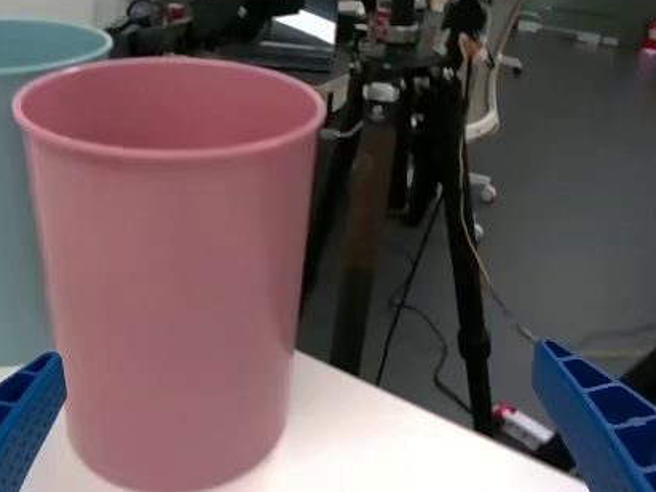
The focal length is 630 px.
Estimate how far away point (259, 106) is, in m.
0.401
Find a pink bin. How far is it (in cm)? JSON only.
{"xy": [173, 237], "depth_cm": 28.9}
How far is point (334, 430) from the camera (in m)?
0.422
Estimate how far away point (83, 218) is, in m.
0.290
